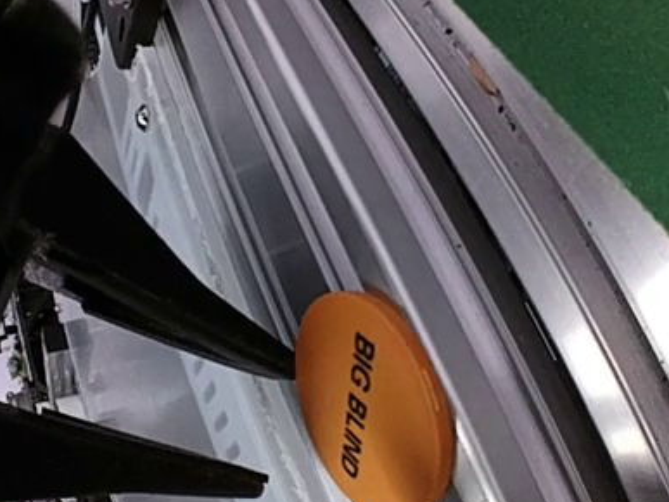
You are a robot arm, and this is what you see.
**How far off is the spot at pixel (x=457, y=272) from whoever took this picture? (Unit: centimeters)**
10.5 centimetres

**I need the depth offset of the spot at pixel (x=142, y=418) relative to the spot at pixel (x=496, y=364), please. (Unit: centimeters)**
20.2 centimetres

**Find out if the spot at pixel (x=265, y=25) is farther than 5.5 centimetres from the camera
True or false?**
True

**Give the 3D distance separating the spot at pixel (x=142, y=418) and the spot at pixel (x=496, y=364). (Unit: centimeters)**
25.1 centimetres

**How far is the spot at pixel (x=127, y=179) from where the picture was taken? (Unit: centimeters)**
24.3 centimetres

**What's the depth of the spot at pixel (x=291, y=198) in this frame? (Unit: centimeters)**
13.2 centimetres

